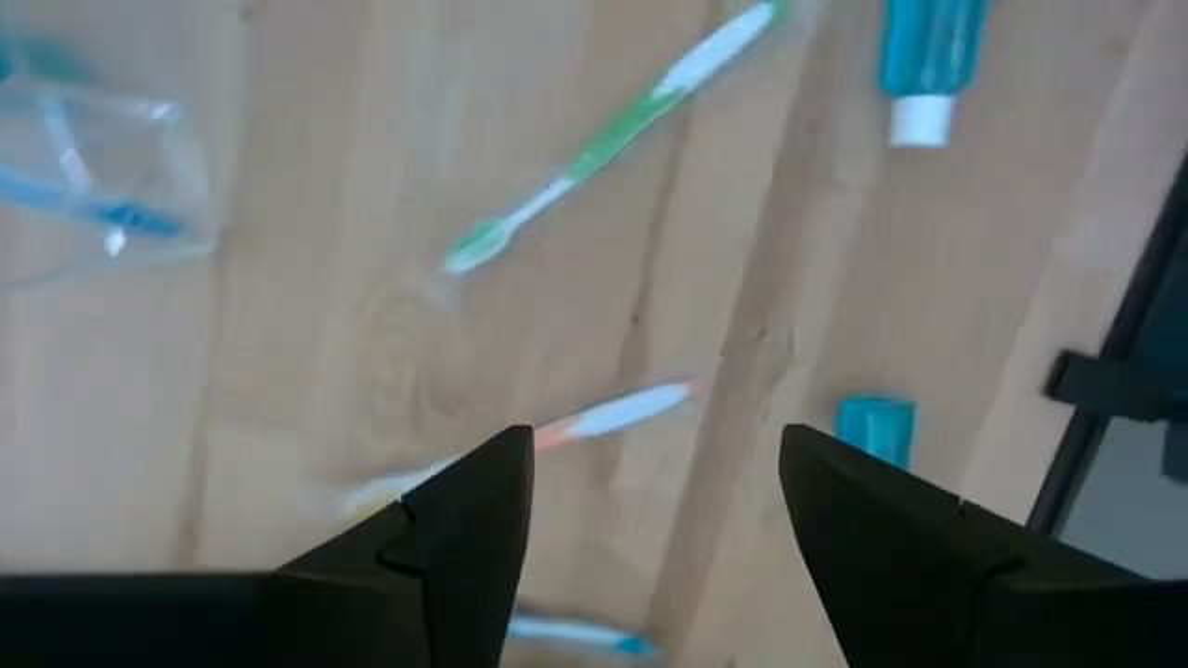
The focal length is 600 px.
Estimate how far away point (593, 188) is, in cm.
26.6
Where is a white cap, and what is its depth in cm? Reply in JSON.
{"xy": [921, 114], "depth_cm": 24.6}
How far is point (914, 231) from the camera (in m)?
0.276
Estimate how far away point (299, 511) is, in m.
0.303
